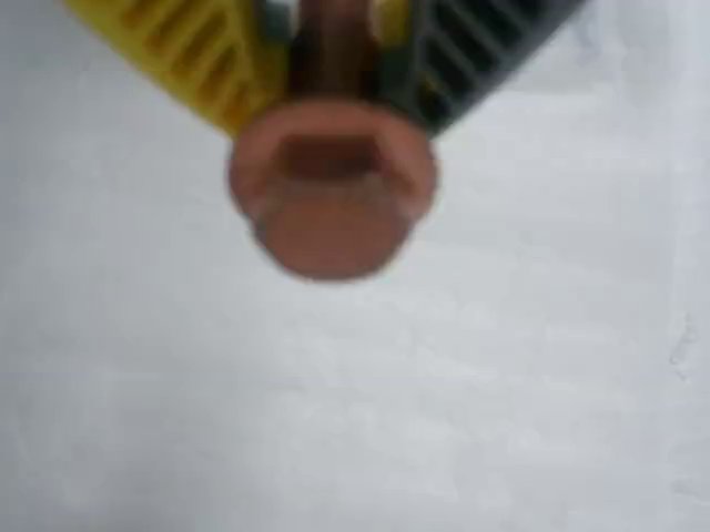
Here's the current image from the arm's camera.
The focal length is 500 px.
Input: How far back from the lens is the spot at <203, 480>? Roughly is fine.
Output: 10 in
Input: The spot at <508, 263> — depth? Roughly is fine.
Output: 9 in
Input: What depth would a depth sensor at the camera report for the spot at <102, 238>? Roughly is fine.
Output: 10 in
Input: The spot at <365, 410> is how far from the camera? Roughly is fine.
Output: 10 in
Input: I want to know how far the spot at <365, 410> is from the spot at <102, 238>. Roughly is fine.
Output: 6 in
Input: I want to know how far the spot at <315, 298> is from the camera. Roughly is fine.
Output: 9 in
